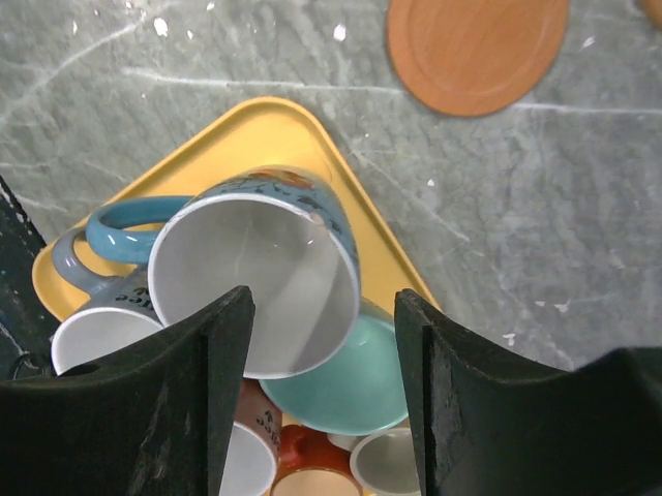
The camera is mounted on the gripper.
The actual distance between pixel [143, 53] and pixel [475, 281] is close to 0.24 metres.
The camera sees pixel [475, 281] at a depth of 0.27 metres.
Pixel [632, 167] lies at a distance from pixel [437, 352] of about 0.23 metres.
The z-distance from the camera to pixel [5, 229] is 0.26 metres.
